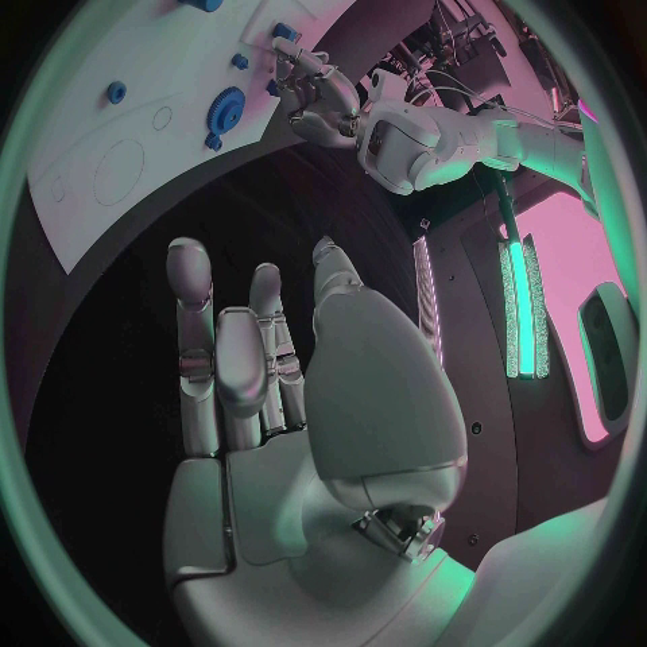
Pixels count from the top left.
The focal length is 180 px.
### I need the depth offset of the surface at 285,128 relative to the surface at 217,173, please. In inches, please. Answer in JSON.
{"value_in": 4.6}

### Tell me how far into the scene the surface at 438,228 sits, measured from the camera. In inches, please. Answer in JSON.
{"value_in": 87.8}

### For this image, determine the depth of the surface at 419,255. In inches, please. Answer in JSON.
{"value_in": 88.6}

